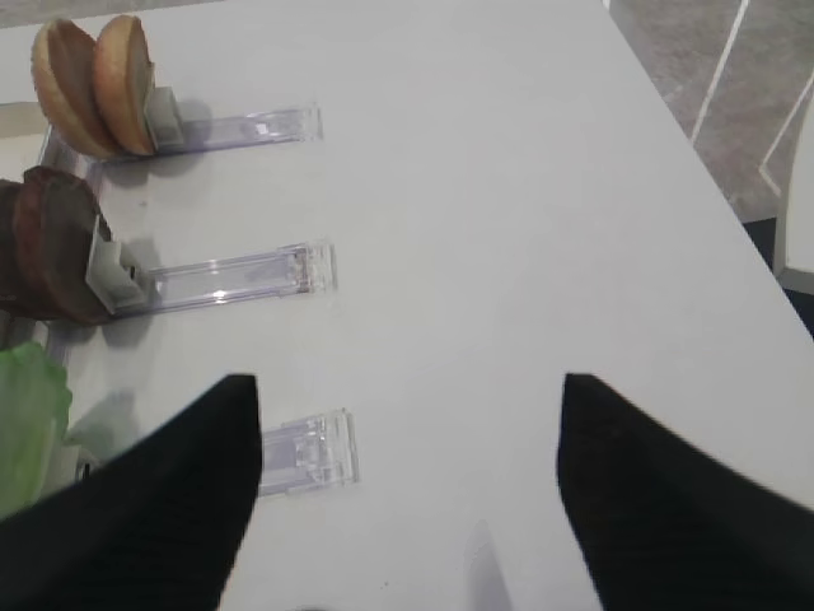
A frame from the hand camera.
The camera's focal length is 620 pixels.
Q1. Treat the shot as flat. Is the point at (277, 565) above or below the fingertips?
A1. below

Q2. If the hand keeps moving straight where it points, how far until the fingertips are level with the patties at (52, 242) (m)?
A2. around 0.217 m

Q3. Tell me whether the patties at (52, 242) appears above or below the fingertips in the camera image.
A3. above

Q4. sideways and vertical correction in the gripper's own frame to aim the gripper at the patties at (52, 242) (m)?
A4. left: 0.190 m, down: 0.033 m

